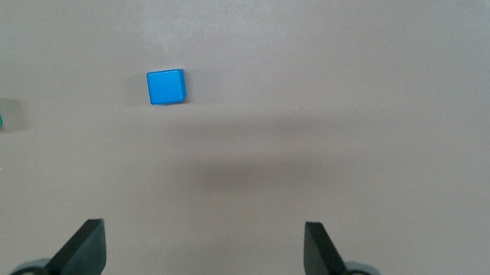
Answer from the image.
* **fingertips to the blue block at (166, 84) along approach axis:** 0.36 m
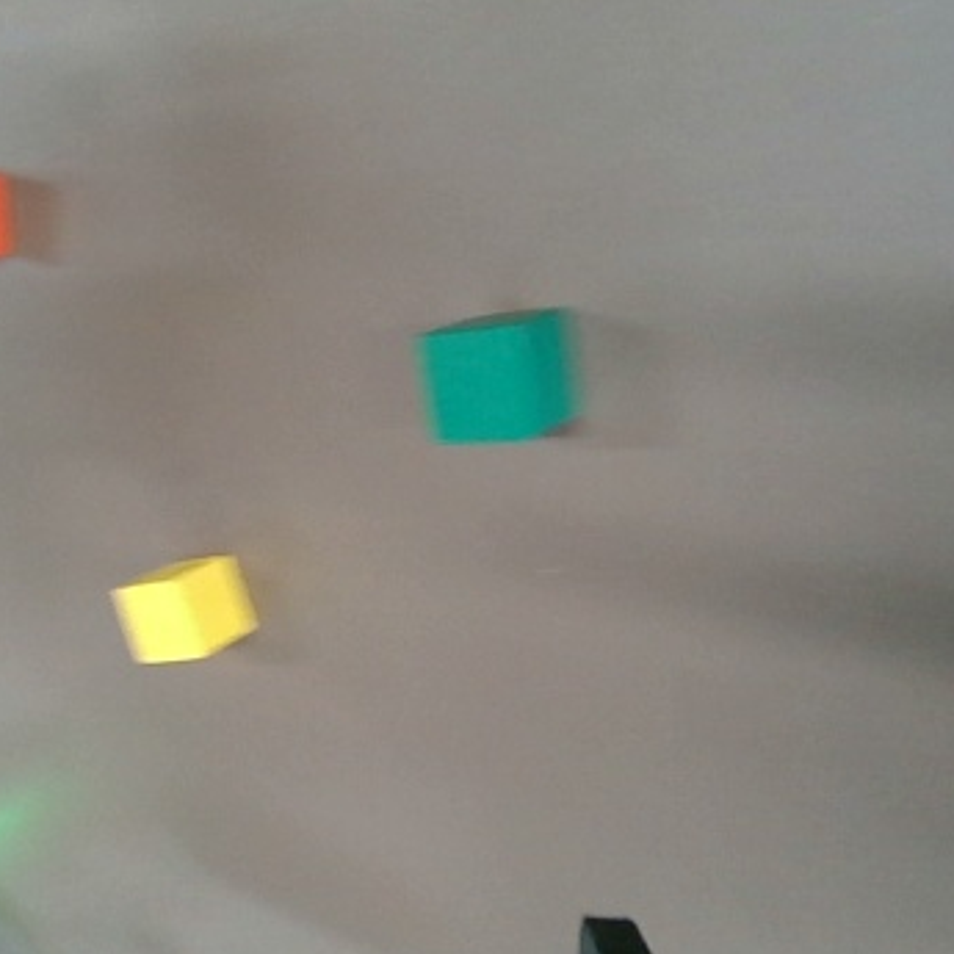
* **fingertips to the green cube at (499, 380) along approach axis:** 0.30 m
